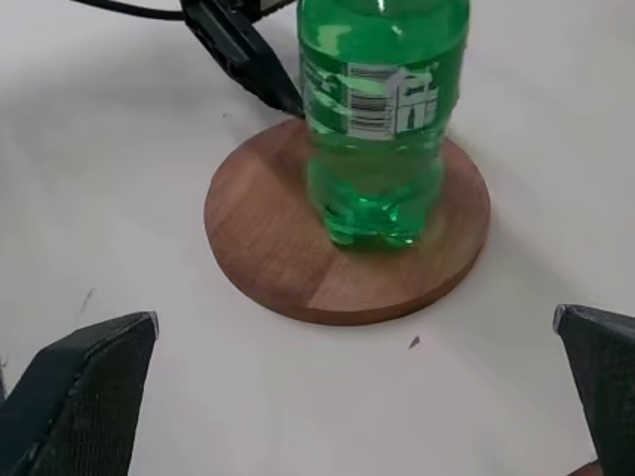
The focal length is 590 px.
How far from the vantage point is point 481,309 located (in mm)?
263

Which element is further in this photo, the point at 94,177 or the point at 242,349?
the point at 94,177

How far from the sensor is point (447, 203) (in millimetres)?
292

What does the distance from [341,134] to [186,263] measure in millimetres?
112

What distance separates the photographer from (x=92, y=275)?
283 mm

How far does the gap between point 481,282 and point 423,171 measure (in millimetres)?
67

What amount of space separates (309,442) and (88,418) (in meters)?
0.166

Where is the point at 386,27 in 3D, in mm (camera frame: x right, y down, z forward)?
(21, -65, 188)

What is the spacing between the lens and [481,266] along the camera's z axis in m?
0.279

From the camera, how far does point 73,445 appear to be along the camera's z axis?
0.213 ft

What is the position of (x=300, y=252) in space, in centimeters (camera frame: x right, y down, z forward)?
(-0.8, 0.7, 27.4)

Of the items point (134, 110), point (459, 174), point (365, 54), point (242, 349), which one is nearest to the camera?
point (365, 54)

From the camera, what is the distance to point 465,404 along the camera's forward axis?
233 mm

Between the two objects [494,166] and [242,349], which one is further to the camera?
[494,166]

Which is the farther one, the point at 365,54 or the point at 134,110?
the point at 134,110

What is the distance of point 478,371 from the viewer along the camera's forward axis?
24.2 centimetres

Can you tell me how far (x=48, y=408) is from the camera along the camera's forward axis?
0.207 feet

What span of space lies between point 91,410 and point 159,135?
30.0cm

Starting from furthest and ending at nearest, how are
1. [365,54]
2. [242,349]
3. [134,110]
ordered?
[134,110], [242,349], [365,54]

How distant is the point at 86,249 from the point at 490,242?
0.658 ft

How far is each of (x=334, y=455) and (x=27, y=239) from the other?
0.640ft

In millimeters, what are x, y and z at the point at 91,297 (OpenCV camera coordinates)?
(-107, 28, 274)

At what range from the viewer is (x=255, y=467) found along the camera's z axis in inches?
8.58
